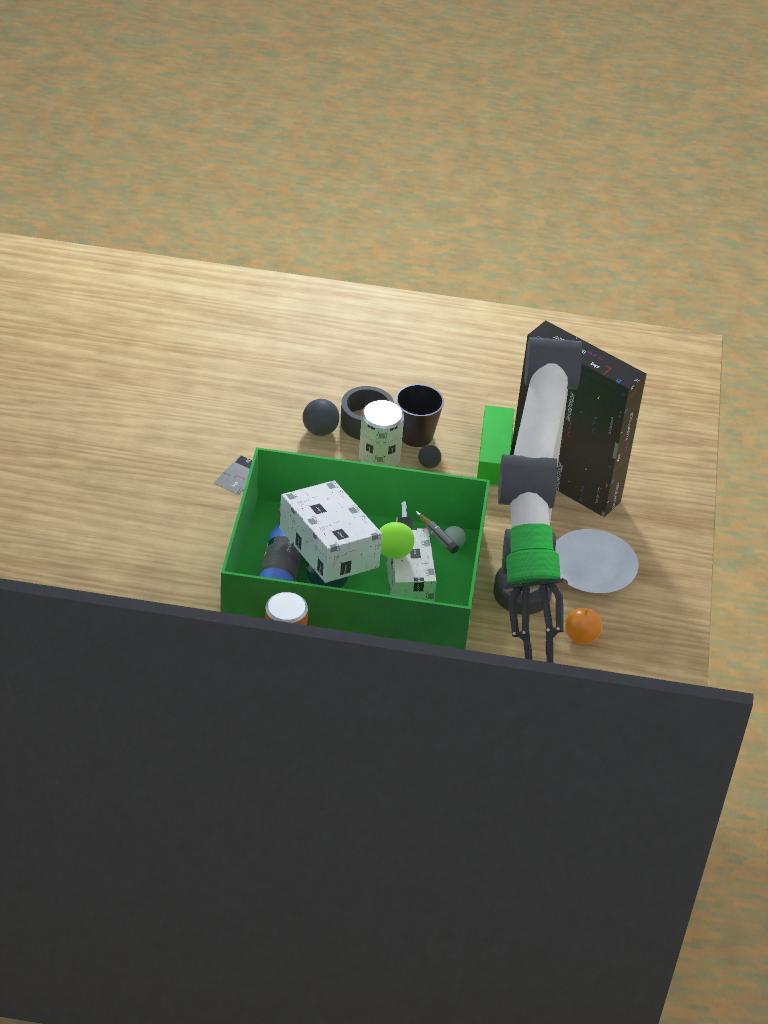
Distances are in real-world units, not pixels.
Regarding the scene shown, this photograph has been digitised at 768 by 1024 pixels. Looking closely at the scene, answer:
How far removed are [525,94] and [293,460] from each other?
2.809 m

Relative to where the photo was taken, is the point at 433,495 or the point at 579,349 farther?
the point at 433,495

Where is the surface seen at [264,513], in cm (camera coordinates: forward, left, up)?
(339.7, 20.6, -0.3)

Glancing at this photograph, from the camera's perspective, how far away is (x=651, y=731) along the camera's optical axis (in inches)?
108.49

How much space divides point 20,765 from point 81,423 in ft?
2.445

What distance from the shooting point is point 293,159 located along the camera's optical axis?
5.535 metres

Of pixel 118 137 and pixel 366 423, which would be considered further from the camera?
pixel 118 137

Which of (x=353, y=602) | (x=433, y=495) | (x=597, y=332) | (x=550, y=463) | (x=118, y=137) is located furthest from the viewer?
(x=118, y=137)

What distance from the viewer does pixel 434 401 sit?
11.611 ft

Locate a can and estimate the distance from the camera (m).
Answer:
(381, 433), 3.424 m

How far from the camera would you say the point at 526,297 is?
5.153 meters

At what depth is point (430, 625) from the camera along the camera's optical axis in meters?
3.145

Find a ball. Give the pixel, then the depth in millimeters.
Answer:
(429, 456), 3477 millimeters

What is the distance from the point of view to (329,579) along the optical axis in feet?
10.363

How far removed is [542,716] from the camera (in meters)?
2.768

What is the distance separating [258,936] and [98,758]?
480 mm

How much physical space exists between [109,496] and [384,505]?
0.476 meters

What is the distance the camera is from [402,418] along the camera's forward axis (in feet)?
11.272

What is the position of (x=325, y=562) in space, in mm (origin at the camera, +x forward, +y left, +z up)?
(3138, 93, -80)
